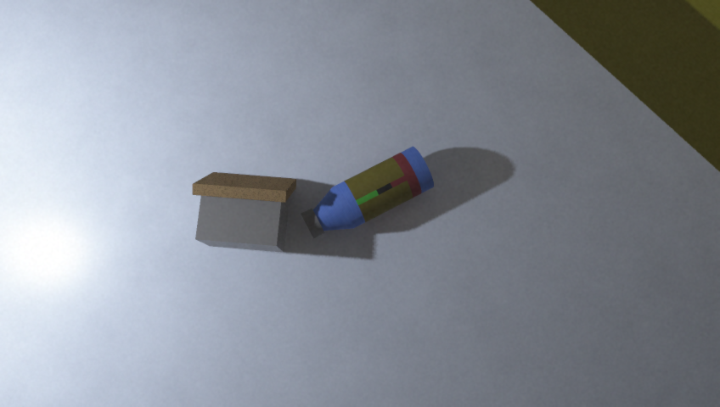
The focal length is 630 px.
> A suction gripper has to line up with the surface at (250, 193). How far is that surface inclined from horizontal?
22°
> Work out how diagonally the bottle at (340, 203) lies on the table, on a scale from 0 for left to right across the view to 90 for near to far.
28°
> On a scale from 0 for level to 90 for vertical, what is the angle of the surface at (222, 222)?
0°
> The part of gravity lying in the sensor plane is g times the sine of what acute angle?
10°
